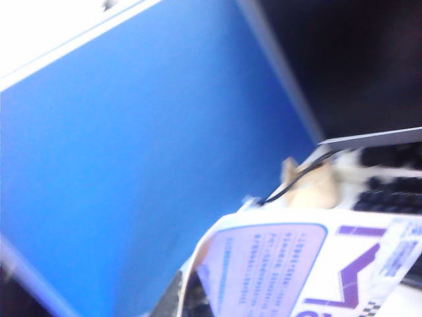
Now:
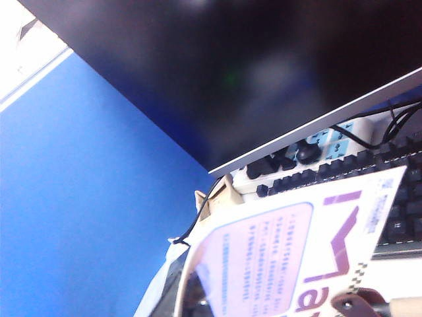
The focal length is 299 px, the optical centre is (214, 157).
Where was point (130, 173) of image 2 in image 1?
[226, 120]
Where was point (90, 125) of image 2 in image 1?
[203, 58]
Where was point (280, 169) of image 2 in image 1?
[407, 166]
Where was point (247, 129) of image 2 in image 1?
[401, 100]
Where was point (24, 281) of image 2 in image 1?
[106, 191]
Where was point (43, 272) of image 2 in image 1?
[124, 188]
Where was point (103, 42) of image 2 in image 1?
out of view
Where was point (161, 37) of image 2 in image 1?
out of view
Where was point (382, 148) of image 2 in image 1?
out of view
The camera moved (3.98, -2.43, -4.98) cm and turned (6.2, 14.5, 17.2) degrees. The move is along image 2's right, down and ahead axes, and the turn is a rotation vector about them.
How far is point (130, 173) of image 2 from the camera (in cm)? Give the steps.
Same point in image 1: (226, 120)
Lens distortion: small
Corrected for the turn = (226, 120) rotated by (-6.2, -14.5, -17.2) degrees = (144, 161)
Disparity in x = 144 − 130 = 14 px
Pixels from centre = 144 − 214 = -70 px
Depth = (focal length × move right − pixels from centre × move ahead) / disparity = (299 × 3.98 − (-70) × (-4.98)) / 14 = (1190.02 − 348.6) / 14 = 841.42 / 14 = 60.1 cm
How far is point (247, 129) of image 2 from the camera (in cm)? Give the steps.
Same point in image 1: (401, 100)
Lens distortion: small
Corrected for the turn = (401, 100) rotated by (-6.2, -14.5, -17.2) degrees = (290, 101)
Disparity in x = 290 − 247 = 43 px
Pixels from centre = 290 − 214 = 76 px
Depth = (focal length × move right − pixels from centre × move ahead) / disparity = (299 × 3.98 − 76 × (-4.98)) / 43 = (1190.02 − (-378.48)) / 43 = 1568.5 / 43 = 36.5 cm
